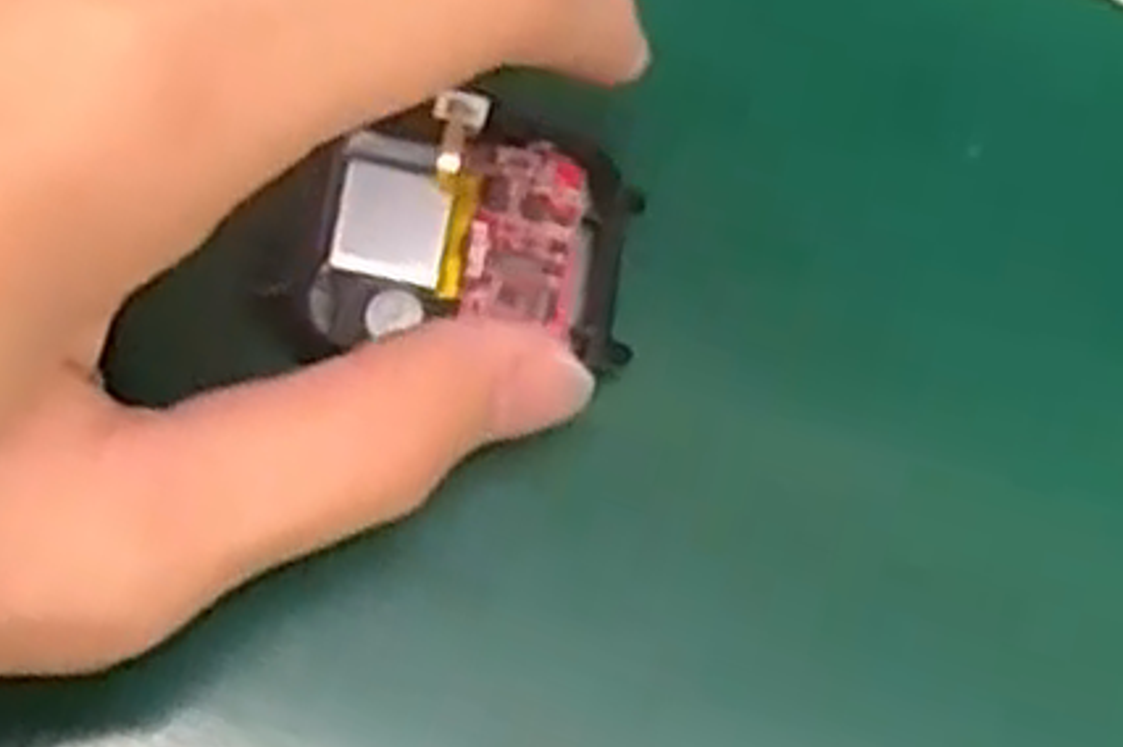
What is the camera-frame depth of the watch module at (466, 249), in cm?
24.1
